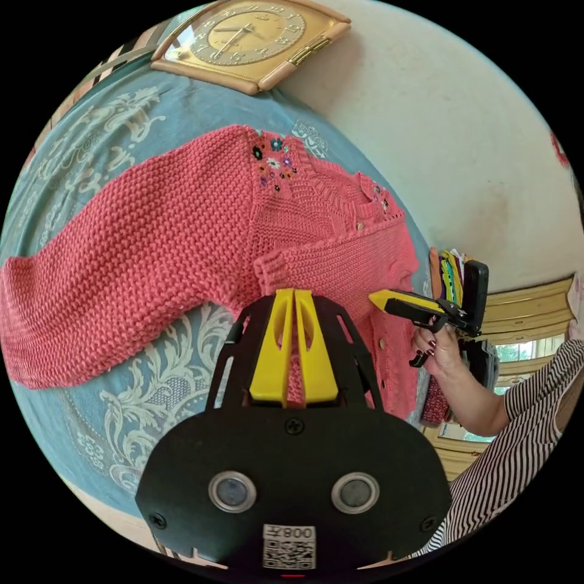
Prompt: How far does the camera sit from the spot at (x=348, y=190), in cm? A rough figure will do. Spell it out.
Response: Thirty-eight centimetres

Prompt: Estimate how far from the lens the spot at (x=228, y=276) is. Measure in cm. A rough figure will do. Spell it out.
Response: Eighteen centimetres

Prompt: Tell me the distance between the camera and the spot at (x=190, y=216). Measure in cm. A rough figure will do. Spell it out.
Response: Seventeen centimetres

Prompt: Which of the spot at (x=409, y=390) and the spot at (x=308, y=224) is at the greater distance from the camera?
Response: The spot at (x=409, y=390)

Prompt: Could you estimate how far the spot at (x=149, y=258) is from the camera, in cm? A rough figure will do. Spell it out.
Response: Fifteen centimetres

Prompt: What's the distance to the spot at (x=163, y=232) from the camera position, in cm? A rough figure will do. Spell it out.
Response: Sixteen centimetres

